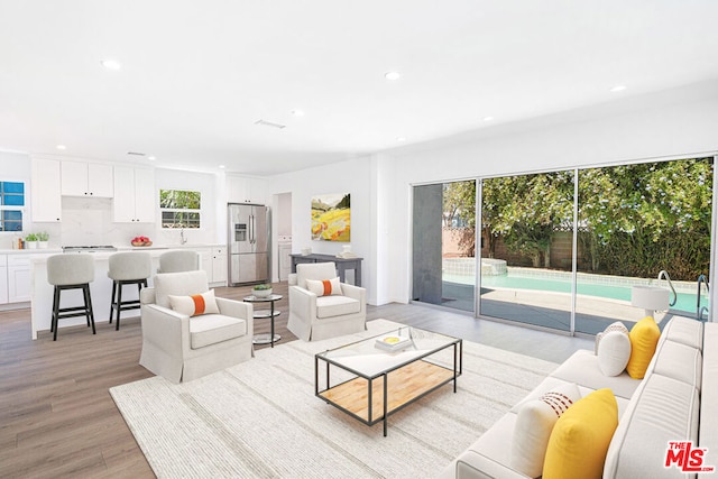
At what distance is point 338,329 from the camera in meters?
4.24

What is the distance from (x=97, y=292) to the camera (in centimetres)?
480

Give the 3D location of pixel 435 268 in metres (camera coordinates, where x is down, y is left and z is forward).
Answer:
(0.47, -1.25, 5.93)

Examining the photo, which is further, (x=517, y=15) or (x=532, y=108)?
(x=532, y=108)

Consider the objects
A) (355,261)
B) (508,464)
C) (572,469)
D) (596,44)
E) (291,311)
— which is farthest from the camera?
(355,261)

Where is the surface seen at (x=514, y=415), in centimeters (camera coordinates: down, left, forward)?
(84, -74, 174)

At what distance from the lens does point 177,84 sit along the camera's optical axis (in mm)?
3137

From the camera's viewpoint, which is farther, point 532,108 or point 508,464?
point 532,108

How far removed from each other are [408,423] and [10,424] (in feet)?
8.72

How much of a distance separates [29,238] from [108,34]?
549 cm

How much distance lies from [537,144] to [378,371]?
3705 millimetres

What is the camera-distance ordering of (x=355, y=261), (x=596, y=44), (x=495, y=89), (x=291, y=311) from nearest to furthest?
(x=596, y=44), (x=495, y=89), (x=291, y=311), (x=355, y=261)

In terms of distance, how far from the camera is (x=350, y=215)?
648 centimetres

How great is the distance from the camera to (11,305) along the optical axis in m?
5.73

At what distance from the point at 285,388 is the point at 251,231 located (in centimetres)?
565

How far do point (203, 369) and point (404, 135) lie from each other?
3.60 metres

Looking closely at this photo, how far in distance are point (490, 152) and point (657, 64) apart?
2.35m

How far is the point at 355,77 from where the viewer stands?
301 centimetres

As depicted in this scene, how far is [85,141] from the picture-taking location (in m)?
5.16

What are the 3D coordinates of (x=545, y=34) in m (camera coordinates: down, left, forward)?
(-1.31, -1.19, 2.33)

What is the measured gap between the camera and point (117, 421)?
97.7 inches

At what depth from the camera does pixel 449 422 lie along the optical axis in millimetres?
2451

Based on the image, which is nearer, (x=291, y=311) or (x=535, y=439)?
(x=535, y=439)
